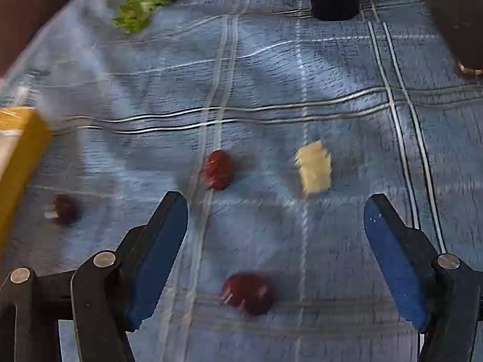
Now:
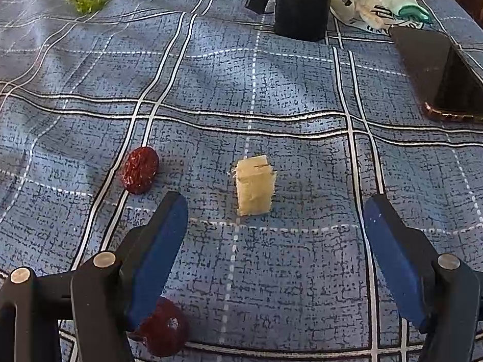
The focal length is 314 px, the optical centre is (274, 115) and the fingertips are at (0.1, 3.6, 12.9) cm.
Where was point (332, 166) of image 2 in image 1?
[380, 138]
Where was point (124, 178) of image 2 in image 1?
[208, 179]
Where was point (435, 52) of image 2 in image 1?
[464, 9]
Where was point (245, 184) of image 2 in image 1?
[306, 167]
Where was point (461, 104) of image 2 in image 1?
out of view
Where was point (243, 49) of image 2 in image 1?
[286, 42]
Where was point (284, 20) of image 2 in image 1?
[318, 5]
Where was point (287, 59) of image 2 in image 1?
[328, 44]
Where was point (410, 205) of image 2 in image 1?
[450, 165]
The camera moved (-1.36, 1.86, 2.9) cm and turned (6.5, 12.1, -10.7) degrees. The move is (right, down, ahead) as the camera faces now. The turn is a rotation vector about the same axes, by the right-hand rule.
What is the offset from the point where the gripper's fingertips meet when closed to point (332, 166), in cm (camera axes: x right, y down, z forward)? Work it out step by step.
Match in image 1: (380, 138)
Lens distortion: too large to triangulate
Depth ≈ 19.3 cm
Right of the camera ≈ 3.6 cm
Down from the camera ≈ 3.3 cm
From the fingertips = (right, down, depth) - fingertips = (3.6, 3.3, 19.3) - (0.1, 3.6, 12.9) = (3.5, -0.3, 6.4) cm
Between the fingers? no
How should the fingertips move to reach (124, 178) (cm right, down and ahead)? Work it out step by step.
Match in image 1: (208, 179)
Lens distortion: too large to triangulate
Depth ≈ 16.3 cm
Right of the camera ≈ -8.6 cm
Down from the camera ≈ 3.6 cm
From the fingertips = (right, down, depth) - fingertips = (-8.6, 3.6, 16.3) - (0.1, 3.6, 12.9) = (-8.7, 0.0, 3.4) cm
Between the fingers? no
